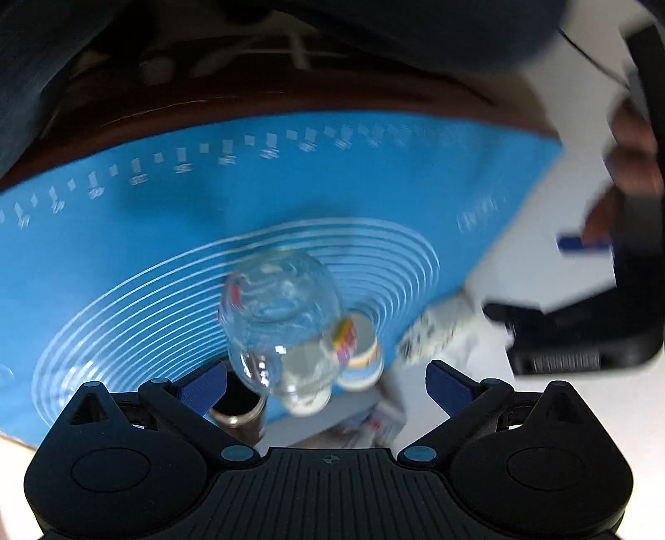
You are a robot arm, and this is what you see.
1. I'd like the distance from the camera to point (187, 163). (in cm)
Roughly 9.6 centimetres from the viewpoint.
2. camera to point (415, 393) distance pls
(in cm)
Point (415, 393) sits about 73.3 centimetres away.
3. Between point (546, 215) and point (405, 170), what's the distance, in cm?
I get 32.0 centimetres.
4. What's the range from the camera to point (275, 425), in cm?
Maybe 63.5 centimetres.
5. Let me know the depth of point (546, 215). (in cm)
That's 34.7 centimetres.
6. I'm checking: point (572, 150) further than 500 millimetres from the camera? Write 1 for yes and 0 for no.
0
